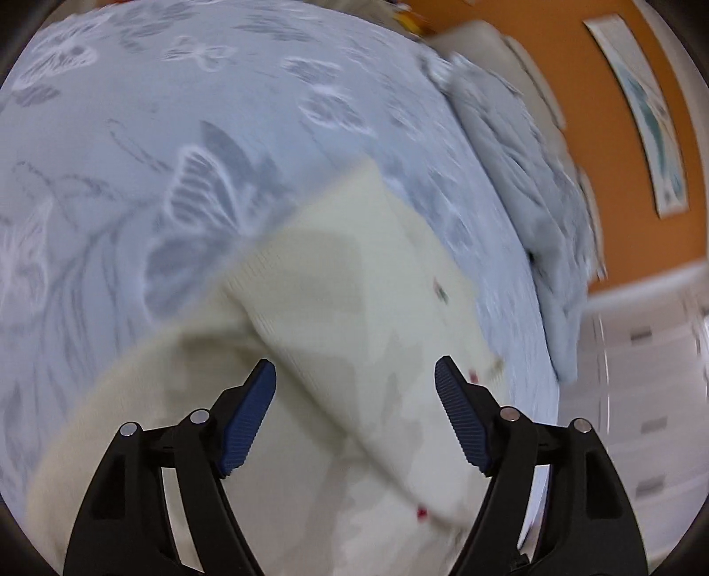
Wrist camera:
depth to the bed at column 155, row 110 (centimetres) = 11.4
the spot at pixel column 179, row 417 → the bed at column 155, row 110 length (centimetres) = 18.4
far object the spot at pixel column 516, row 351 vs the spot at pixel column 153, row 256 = spot at pixel column 516, row 351
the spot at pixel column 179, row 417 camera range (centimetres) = 10.1
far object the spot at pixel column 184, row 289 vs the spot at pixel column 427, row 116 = spot at pixel column 427, row 116
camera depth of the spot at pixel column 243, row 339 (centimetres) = 13.5
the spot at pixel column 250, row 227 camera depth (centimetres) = 15.5
